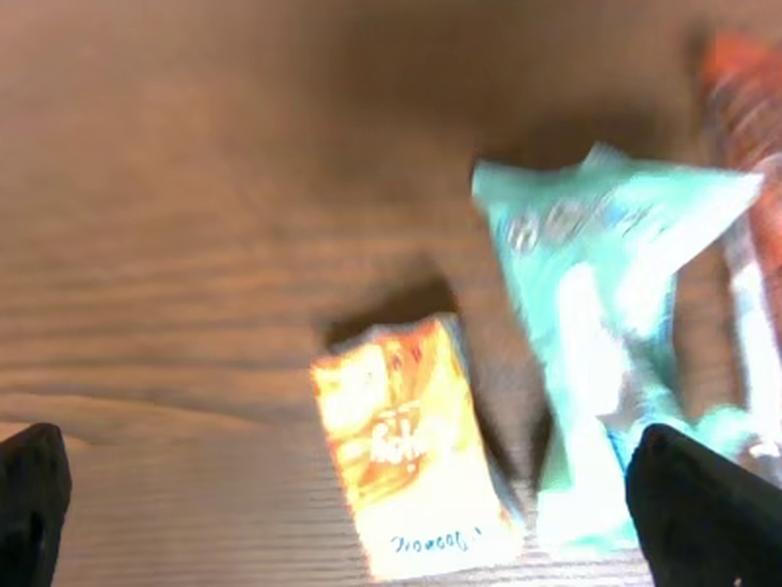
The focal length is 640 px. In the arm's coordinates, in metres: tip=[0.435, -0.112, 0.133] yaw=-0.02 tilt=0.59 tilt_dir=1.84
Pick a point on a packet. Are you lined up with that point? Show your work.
Packet: at (439, 521)
Going straight down, the gripper lands at: (407, 380)
Gap right in the image: about 0.010 m
Gap up in the image: about -0.041 m
Image right, in the arm's axes = (cos(yaw), sin(yaw)) = (cos(-0.02), sin(-0.02)) = (1.000, -0.020)
Image up, in the arm's axes = (-sin(yaw), cos(yaw)) = (0.020, 1.000)
Move = gap right * image right + gap up * image up = 0.010 * (1.000, -0.020) + (-0.041) * (0.020, 1.000) = (0.009, -0.041) m
Goal = tip + move = (0.435, -0.112) + (0.009, -0.041) = (0.444, -0.153) m
Length of the move = sqrt(0.009^2 + (-0.041)^2) = 0.042 m
Lined up (within 0.02 m)? 0.042 >= 0.02, so no
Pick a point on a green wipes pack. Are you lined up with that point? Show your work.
Green wipes pack: at (599, 225)
Going straight down, the gripper lands at: (407, 380)
Gap right in the image: about 0.057 m
Gap up in the image: about 0.047 m
Image right, in the arm's axes = (cos(yaw), sin(yaw)) = (cos(-0.02), sin(-0.02)) = (1.000, -0.020)
Image up, in the arm's axes = (-sin(yaw), cos(yaw)) = (0.020, 1.000)
Move = gap right * image right + gap up * image up = 0.057 * (1.000, -0.020) + 0.047 * (0.020, 1.000) = (0.058, 0.046) m
Goal = tip + move = (0.435, -0.112) + (0.058, 0.046) = (0.493, -0.066) m
Length of the move = sqrt(0.058^2 + 0.046^2) = 0.074 m
Lined up (within 0.02 m)? 0.074 >= 0.02, so no
